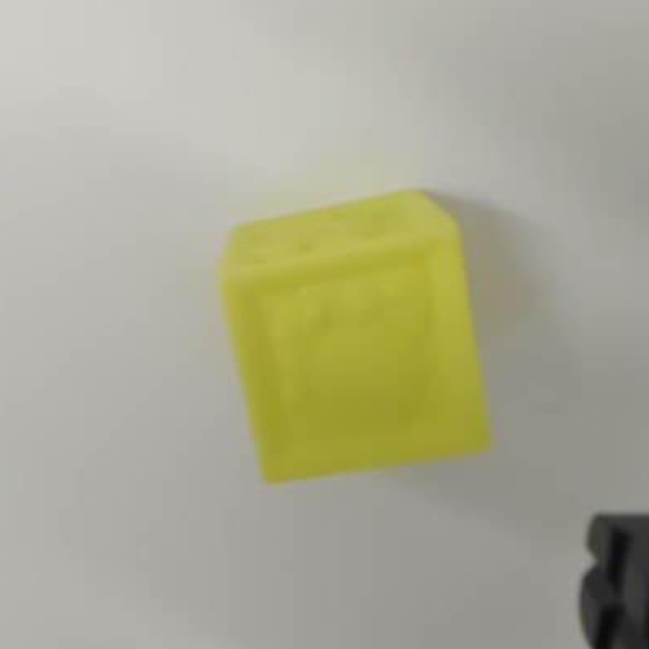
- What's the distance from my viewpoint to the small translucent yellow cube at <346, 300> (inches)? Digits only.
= 7.4
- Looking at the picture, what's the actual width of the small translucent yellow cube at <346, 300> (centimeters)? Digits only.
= 5.3
